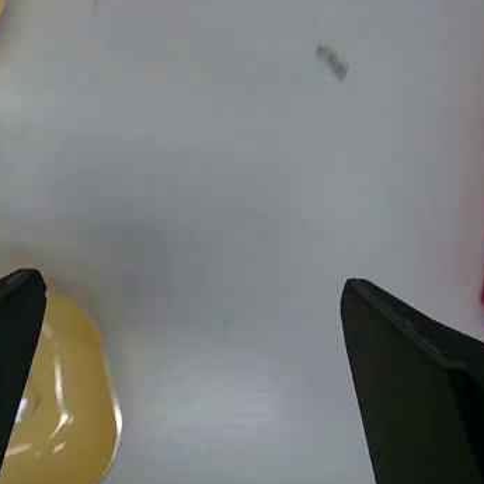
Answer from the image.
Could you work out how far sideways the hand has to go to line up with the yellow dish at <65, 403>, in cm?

That's 8.8cm left.

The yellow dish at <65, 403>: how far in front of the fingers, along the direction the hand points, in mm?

About 52mm.

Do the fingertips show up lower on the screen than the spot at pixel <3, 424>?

No.

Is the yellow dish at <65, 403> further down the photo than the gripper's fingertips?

Yes.

